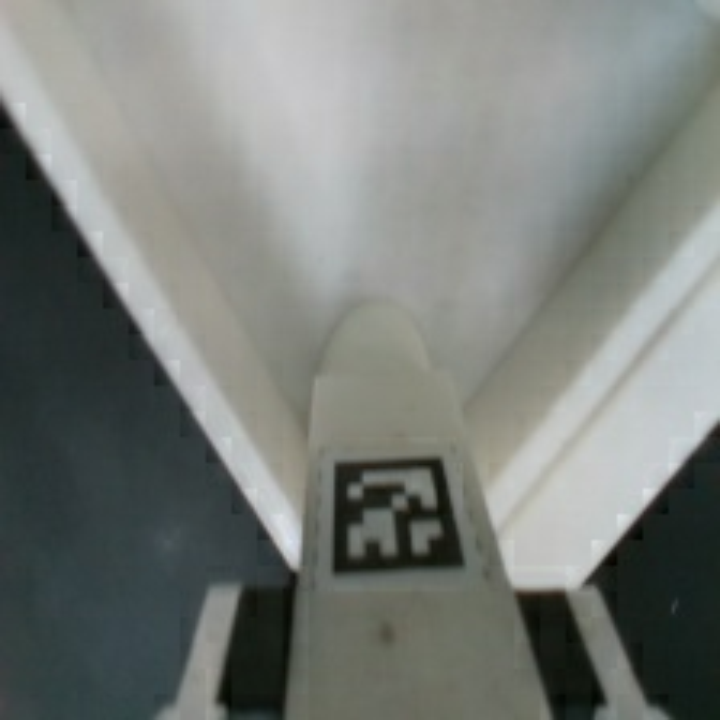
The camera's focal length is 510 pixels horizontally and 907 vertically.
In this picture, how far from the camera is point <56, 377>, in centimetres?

14.2 centimetres.

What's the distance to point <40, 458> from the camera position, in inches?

5.7 inches.

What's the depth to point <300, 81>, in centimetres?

12.6 centimetres.

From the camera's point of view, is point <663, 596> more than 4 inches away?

Yes.

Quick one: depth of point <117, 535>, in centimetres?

15.2 centimetres.

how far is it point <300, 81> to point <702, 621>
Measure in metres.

0.163 metres.

